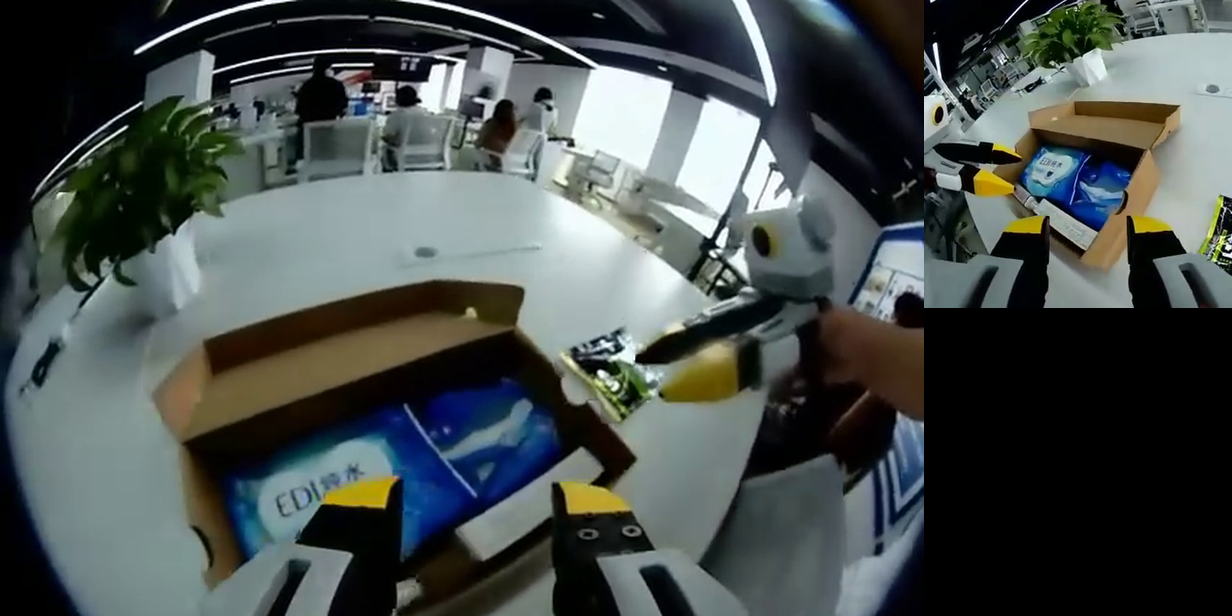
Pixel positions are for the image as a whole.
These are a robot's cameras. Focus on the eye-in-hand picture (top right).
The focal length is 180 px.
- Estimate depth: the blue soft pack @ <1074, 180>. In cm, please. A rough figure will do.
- Its depth is about 29 cm.
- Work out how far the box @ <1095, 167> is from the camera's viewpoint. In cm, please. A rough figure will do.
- Maybe 29 cm.
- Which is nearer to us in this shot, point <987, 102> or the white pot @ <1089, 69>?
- The white pot @ <1089, 69>, by the look of it.
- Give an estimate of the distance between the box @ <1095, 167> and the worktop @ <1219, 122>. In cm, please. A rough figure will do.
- That's roughly 27 cm.
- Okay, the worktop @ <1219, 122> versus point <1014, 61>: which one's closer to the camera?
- It looks like the worktop @ <1219, 122> is nearer.
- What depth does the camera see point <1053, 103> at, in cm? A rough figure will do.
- 70 cm or so.
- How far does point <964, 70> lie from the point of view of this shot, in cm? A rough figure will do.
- It's 476 cm away.
